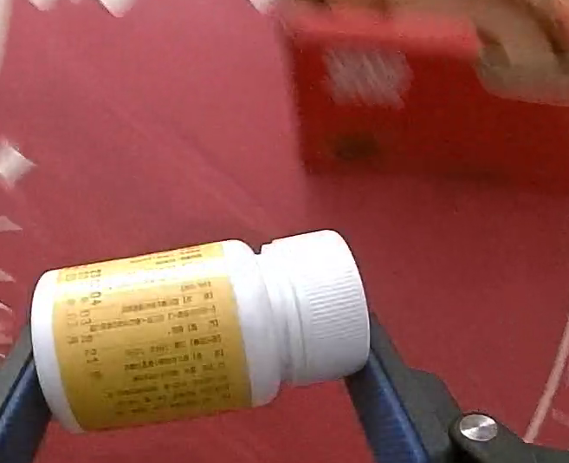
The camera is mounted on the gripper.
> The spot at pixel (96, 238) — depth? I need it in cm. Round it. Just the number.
22
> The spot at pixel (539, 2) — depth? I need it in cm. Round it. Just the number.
21
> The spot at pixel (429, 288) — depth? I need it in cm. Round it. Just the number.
21
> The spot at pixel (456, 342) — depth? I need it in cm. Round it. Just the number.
20
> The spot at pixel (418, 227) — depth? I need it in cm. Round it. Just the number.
22
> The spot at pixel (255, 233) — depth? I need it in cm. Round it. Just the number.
22
